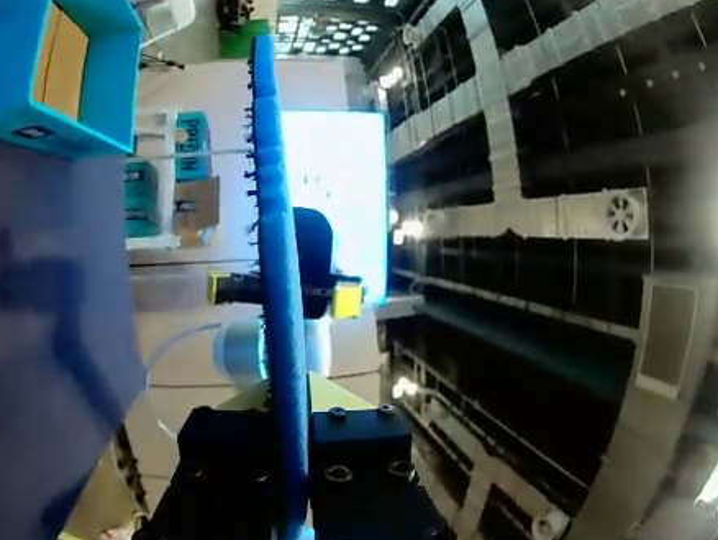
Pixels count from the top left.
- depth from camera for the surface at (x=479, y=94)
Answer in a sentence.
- Along the camera's viewing axis, the surface at (x=479, y=94) is 492.9 centimeters out.
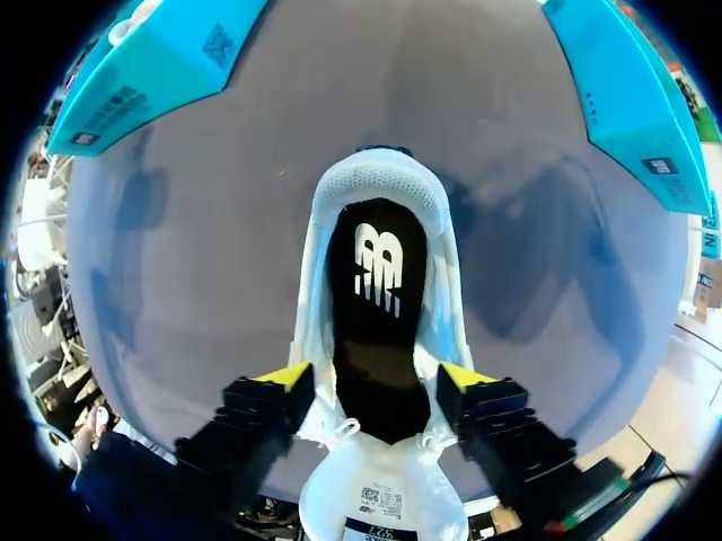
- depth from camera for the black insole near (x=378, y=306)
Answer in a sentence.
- Along the camera's viewing axis, the black insole near (x=378, y=306) is 14.9 centimeters out.
